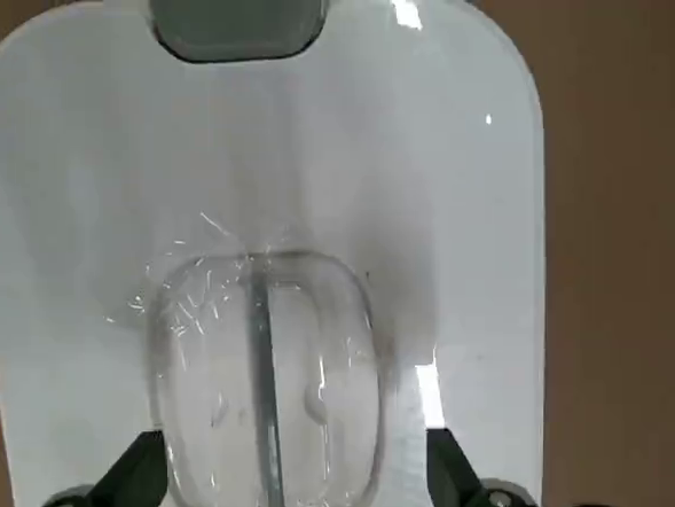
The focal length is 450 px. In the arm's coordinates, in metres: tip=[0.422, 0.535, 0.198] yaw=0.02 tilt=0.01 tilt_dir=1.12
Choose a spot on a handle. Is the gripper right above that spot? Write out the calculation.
Handle: at (263, 396)
Going straight down, the gripper lands at: (303, 406)
Error right in the image ≈ -0.016 m
Error up in the image ≈ 0.005 m
Image right, in the arm's axes = (cos(yaw), sin(yaw)) = (cos(0.02), sin(0.02)) = (1.000, 0.020)
Image up, in the arm's axes = (-sin(yaw), cos(yaw)) = (-0.020, 1.000)
Move = error right · image right + error up · image up = -0.016 · (1.000, 0.020) + 0.005 · (-0.020, 1.000) = (-0.016, 0.005) m
Target = tip + move = (0.422, 0.535) + (-0.016, 0.005) = (0.406, 0.540) m
Distance to move = √((-0.016)² + 0.005²) = 0.017 m
Lined up (within 0.02 m)? 0.017 < 0.02, so yes
